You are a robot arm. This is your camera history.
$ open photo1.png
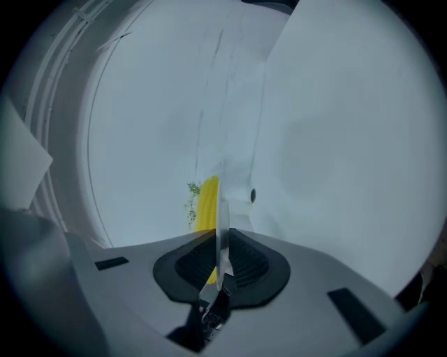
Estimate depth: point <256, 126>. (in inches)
Its depth is about 20.9 inches.

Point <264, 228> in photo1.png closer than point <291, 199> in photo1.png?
no

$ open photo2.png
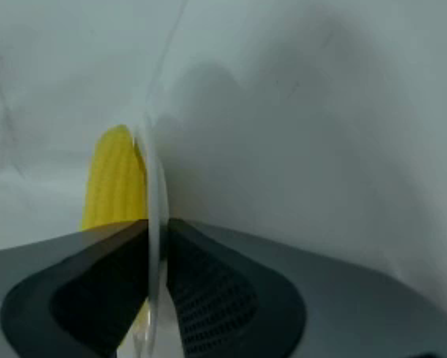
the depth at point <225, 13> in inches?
Point <225, 13> sits about 4.7 inches away.

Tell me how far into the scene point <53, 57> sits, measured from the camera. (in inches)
Somewhere near 5.8 inches.

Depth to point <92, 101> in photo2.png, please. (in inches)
Approximately 7.9 inches.

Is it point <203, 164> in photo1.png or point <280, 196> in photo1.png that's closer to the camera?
Point <280, 196> in photo1.png is the nearer one.

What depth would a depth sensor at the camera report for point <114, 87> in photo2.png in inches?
About 7.7 inches.

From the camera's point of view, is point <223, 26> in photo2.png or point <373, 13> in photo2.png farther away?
That would be point <223, 26> in photo2.png.

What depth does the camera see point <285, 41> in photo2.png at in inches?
Point <285, 41> in photo2.png sits about 3.5 inches away.

